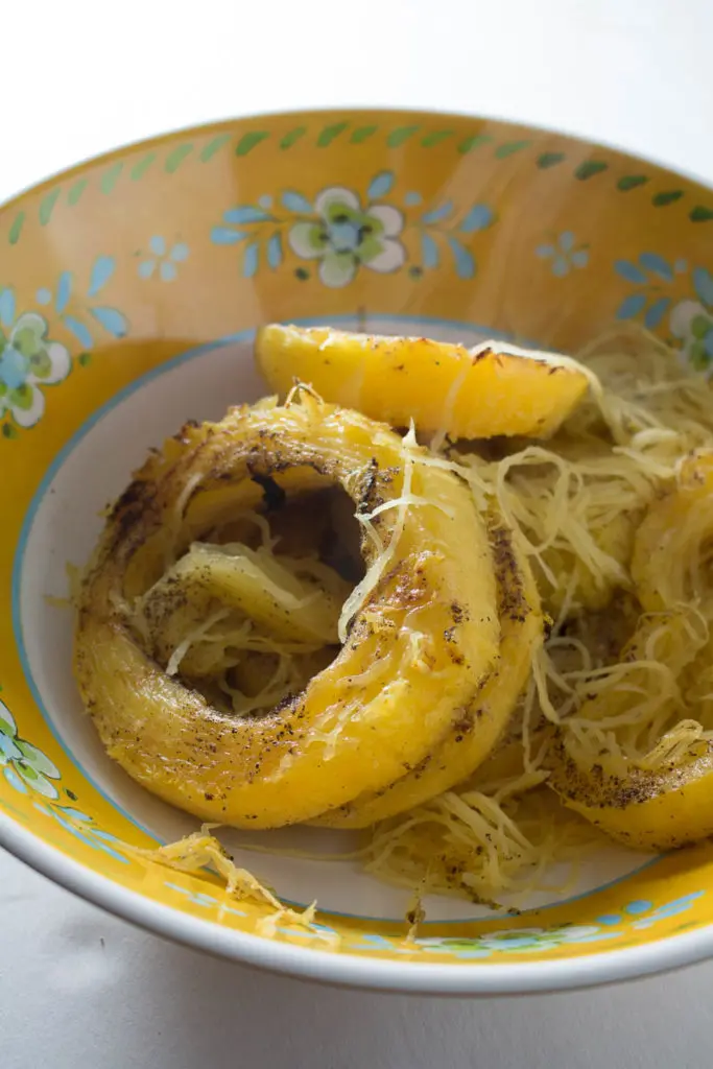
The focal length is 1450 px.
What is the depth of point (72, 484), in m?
0.40
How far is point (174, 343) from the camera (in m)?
0.43
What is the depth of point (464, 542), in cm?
33.6
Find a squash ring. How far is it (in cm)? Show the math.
Location: (376, 648)
Endpoints: (142, 783), (437, 469)
Size in the image = sqrt((437 - 142)^2 + (783 - 469)^2) = 431 px
Real size ≈ 10.0 cm
Depth = focal length * real size / size in the image = 1450 * 10.0 / 431 = 33.6 cm
